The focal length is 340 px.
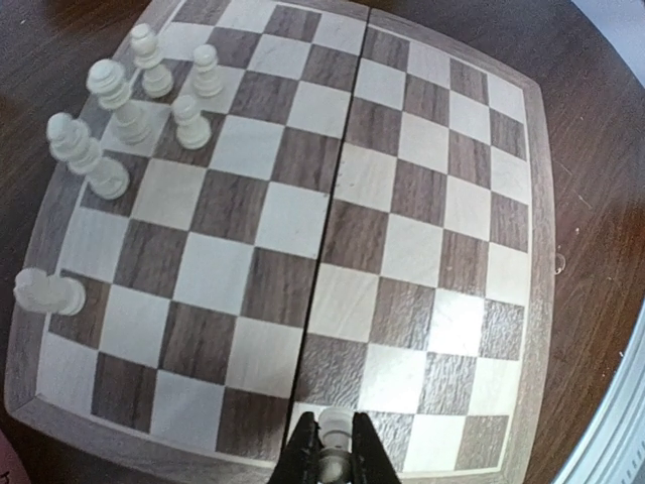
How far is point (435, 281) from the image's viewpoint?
158 mm

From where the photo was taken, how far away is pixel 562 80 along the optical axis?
0.849 ft

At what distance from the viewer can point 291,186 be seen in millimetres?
152

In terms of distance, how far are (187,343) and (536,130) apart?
246 millimetres

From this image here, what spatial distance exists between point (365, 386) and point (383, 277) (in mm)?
50

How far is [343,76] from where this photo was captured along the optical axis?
170mm

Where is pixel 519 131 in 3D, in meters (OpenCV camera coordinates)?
(0.124, -0.080, 0.192)

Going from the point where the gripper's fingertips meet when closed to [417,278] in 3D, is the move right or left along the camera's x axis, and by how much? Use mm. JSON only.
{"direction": "right", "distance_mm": 39}

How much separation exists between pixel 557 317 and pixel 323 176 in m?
0.19

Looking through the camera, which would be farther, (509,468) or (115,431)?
(509,468)

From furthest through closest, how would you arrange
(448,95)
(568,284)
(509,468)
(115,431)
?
1. (568,284)
2. (448,95)
3. (509,468)
4. (115,431)

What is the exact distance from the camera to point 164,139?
0.14m

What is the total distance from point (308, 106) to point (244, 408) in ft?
0.48

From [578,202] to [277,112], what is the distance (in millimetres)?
241

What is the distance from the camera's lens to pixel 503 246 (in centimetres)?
17.1

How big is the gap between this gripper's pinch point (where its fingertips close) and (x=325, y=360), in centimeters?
4.8

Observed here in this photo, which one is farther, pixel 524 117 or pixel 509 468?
pixel 524 117

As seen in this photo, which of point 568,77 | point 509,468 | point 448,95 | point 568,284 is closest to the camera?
point 509,468

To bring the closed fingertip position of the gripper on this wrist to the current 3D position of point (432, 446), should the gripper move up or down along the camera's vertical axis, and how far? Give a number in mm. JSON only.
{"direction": "down", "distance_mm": 41}

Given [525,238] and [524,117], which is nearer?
[525,238]

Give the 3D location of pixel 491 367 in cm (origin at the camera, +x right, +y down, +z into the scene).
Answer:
(8.2, 6.0, 15.6)

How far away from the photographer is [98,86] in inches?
3.86

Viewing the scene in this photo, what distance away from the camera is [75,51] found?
16.6 cm

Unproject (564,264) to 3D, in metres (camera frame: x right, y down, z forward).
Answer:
(0.171, 0.009, 0.209)

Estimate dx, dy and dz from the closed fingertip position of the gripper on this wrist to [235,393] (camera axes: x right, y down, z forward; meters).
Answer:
(-0.042, 0.006, 0.037)

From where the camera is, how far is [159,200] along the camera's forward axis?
139 mm

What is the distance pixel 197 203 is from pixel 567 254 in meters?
0.25
